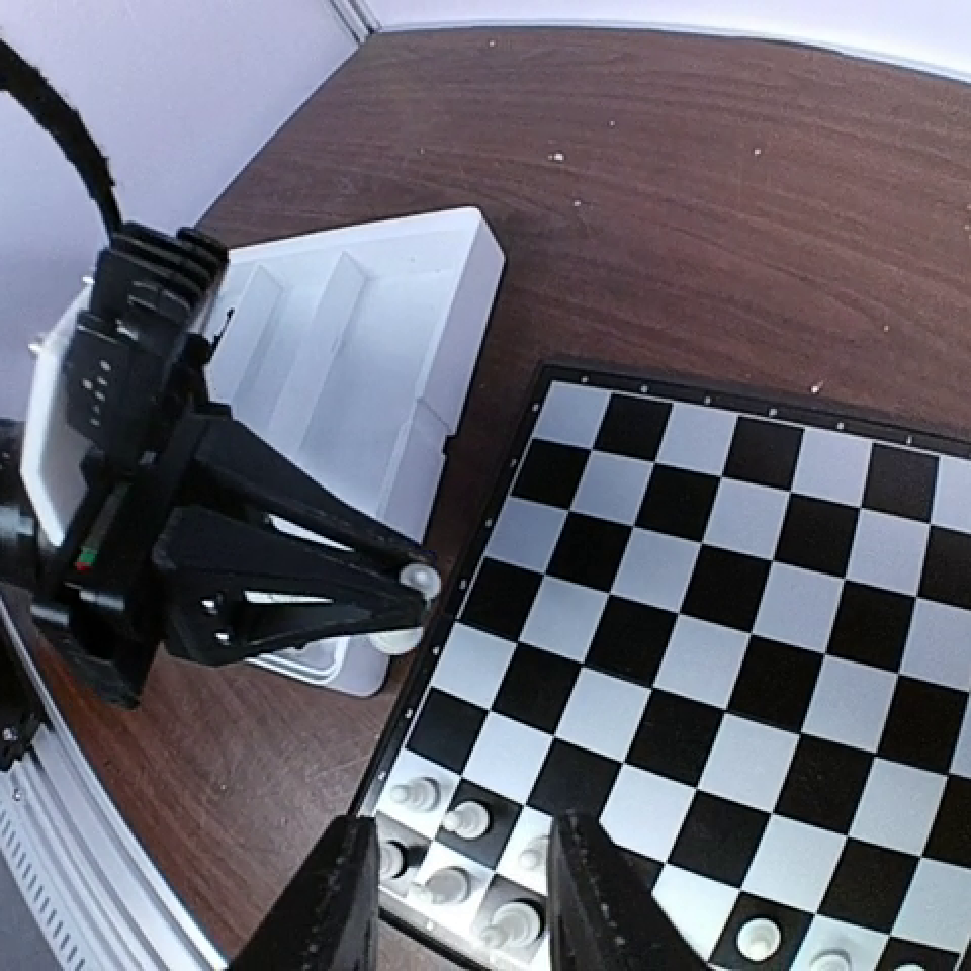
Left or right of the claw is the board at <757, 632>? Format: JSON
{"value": "right"}
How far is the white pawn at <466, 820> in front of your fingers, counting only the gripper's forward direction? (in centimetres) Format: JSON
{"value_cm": 12.0}
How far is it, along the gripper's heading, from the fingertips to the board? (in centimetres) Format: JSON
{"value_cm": 14.2}
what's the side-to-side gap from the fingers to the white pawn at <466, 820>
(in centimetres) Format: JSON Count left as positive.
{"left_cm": -0.4}
